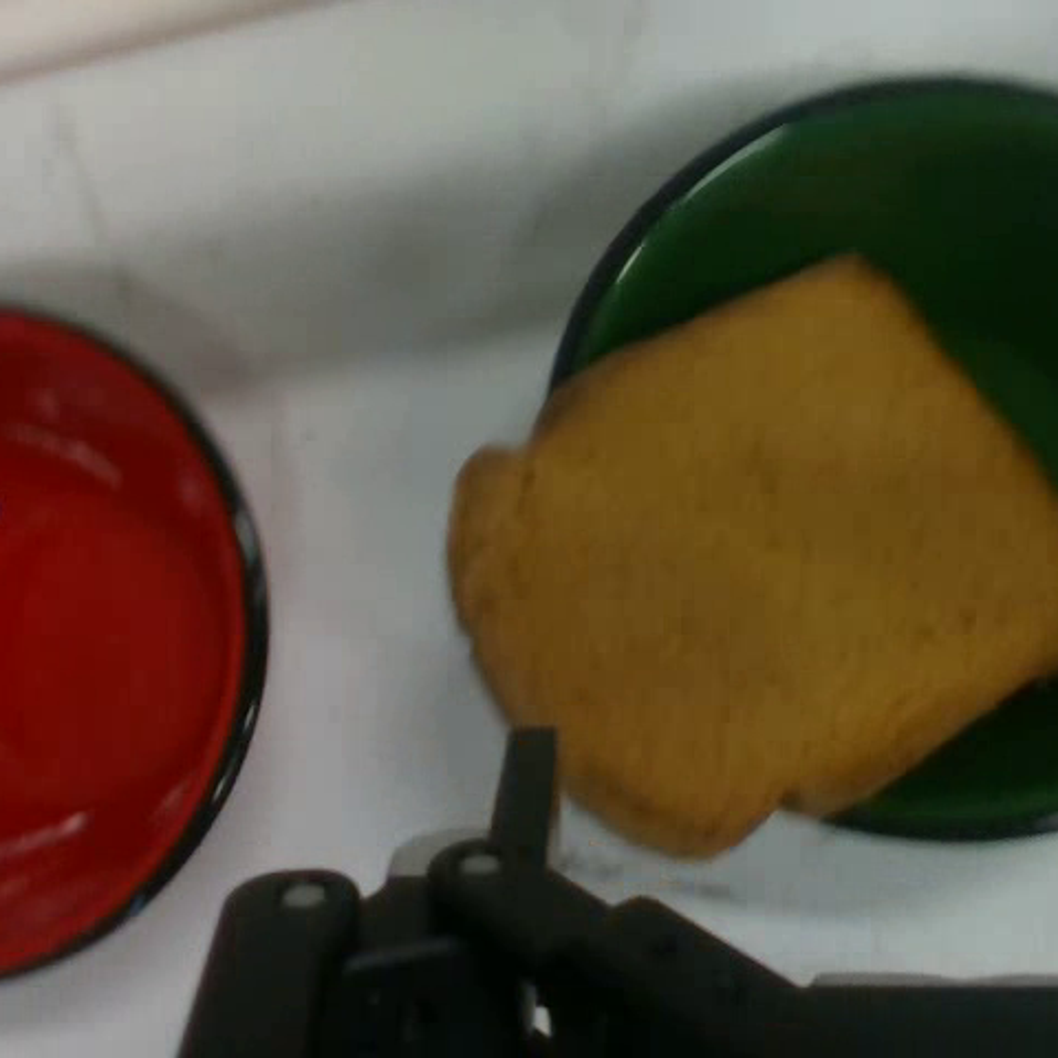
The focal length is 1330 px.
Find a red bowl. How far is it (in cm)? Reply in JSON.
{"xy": [91, 583], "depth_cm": 35.6}
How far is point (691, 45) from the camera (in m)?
0.345
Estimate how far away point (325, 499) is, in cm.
35.2
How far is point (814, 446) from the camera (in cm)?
27.9
